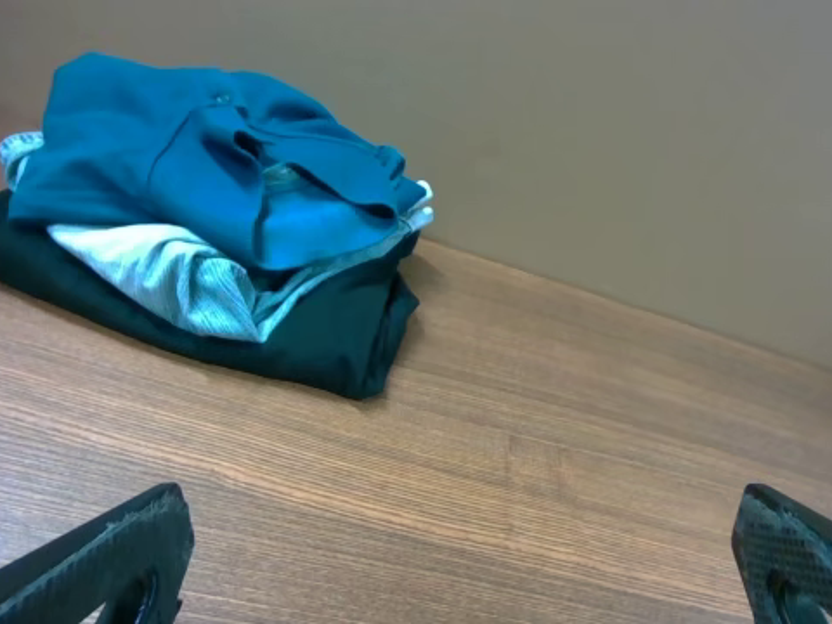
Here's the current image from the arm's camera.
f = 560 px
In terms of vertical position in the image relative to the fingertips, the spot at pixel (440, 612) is further down.
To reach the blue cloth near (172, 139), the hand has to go left.
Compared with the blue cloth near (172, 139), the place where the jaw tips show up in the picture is lower.
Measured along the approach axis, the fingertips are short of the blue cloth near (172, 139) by 31.8 centimeters.
